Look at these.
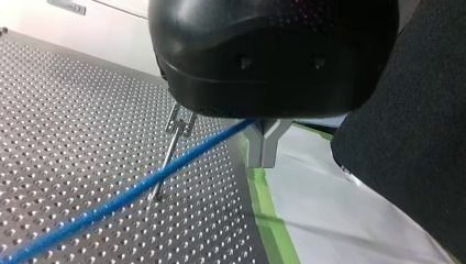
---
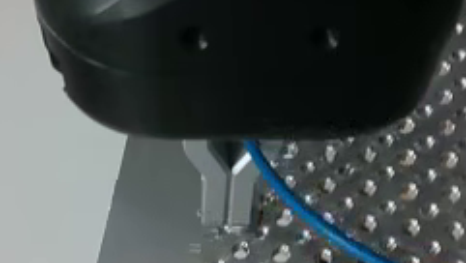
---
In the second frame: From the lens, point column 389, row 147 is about 12.6 inches away.
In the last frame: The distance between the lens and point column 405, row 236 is 11.5 inches.
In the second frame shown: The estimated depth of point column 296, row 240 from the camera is 11.5 inches.
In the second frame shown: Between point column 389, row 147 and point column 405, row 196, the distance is 1.2 inches.
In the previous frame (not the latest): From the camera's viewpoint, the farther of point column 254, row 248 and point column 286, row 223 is point column 286, row 223.
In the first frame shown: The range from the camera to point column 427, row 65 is 29.1 inches.
